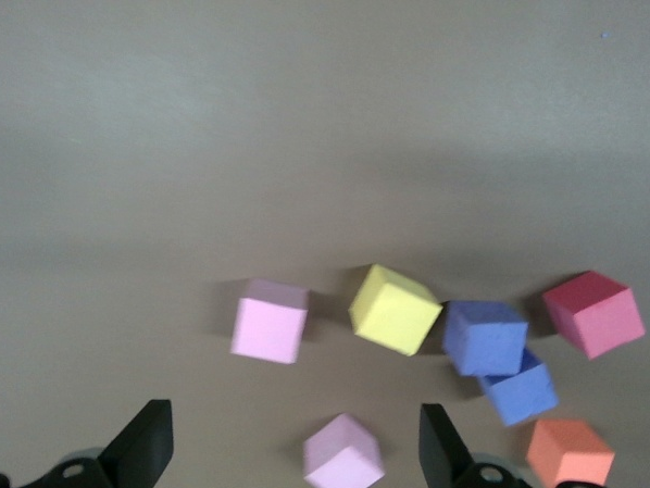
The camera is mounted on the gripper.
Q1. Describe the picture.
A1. Several colored blocks in pink, yellow, blue and orange sit on a plain grayish surface, with two black gripper fingers at the bottom edge.

Q2. How far does the arm still need to advance before the fingertips are even with the pink block @ (x=267, y=322)? A rough figure will do. Say it as you would aloud.
A2. Twenty-four centimetres

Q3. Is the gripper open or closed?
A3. Open

Q4. What's the sideways correction so the jaws line up with the pink block @ (x=267, y=322)? A rough figure will do. Say it as you would aloud.
A4. Left: four centimetres

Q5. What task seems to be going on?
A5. Picking up colored blocks

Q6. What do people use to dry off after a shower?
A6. A towel

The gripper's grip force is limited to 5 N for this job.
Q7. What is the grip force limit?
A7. The grip force limit is 5 N.

